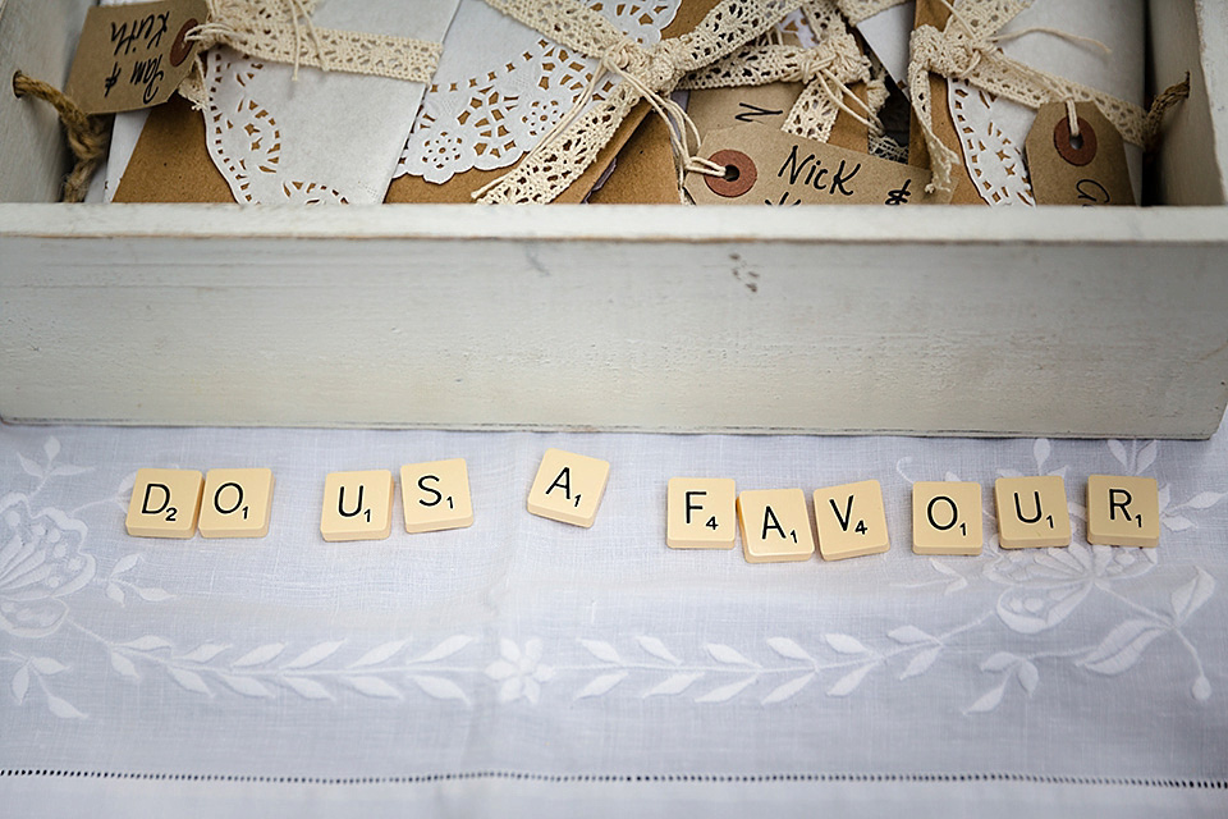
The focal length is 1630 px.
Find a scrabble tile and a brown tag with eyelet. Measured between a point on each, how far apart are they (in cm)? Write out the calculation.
Scrabble tile: at (568, 488), depth ≈ 44.2 cm
Brown tag with eyelet: at (798, 173), depth ≈ 46.9 cm
Difference across the image ≈ 11.1 cm
Depth difference = 46.9 - 44.2 = 2.7 cm
Distance = √(difference across the image² + depth difference²) = √(11.1² + 2.7²) = 11.4 cm
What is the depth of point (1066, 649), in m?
0.41
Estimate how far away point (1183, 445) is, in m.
0.45
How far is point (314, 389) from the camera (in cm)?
45.1
